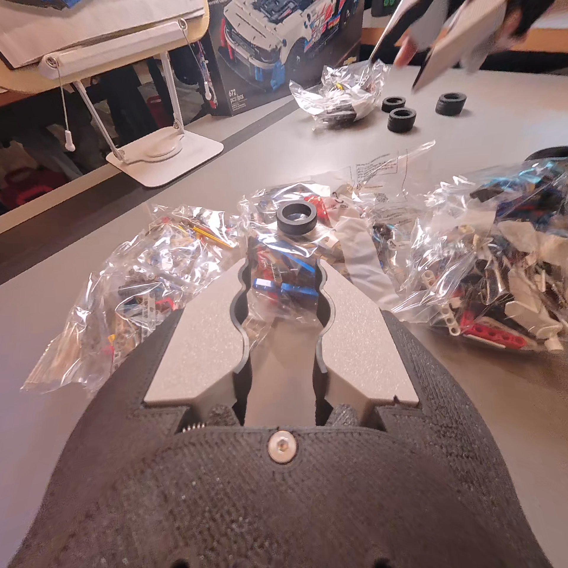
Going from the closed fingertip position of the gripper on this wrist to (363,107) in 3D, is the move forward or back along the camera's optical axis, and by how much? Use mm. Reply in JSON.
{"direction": "forward", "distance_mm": 275}

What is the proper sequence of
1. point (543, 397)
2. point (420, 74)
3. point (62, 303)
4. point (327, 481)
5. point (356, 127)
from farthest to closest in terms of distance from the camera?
point (356, 127) > point (62, 303) > point (420, 74) > point (543, 397) > point (327, 481)

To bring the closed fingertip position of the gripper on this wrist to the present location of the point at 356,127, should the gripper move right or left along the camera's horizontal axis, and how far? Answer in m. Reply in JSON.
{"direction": "right", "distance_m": 0.136}

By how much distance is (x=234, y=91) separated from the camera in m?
0.523

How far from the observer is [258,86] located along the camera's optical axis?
0.541 metres

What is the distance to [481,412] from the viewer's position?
0.170 metres

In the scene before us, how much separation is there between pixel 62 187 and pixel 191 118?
240.1cm

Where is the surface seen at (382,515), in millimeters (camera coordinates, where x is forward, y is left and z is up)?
(41, -17, -40)

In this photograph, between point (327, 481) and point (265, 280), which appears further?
point (265, 280)

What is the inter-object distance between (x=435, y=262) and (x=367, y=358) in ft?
0.545

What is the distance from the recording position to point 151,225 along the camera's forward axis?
288mm

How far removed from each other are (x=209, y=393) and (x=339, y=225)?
219 mm

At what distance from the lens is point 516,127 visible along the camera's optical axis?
37.6 cm

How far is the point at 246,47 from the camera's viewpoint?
1.589 ft

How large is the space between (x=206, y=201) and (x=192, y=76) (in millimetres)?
2246

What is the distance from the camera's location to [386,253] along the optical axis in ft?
0.832

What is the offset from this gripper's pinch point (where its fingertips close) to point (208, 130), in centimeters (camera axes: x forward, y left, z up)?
(37.2, 16.7, 32.4)

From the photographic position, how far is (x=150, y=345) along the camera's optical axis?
0.078 meters

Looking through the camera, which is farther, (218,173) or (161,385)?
(218,173)

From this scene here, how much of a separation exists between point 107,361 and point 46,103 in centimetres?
163.6

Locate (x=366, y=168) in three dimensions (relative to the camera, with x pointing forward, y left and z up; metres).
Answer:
(0.296, -0.103, 0.143)

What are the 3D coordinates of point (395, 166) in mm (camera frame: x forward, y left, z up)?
(285, -134, 141)

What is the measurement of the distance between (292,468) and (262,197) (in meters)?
0.288

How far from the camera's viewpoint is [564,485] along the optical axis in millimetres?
144

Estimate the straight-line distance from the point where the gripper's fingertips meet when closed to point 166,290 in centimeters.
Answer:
14.7

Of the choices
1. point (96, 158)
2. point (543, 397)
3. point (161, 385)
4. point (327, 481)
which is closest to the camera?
point (327, 481)

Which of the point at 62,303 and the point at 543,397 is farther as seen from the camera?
the point at 62,303
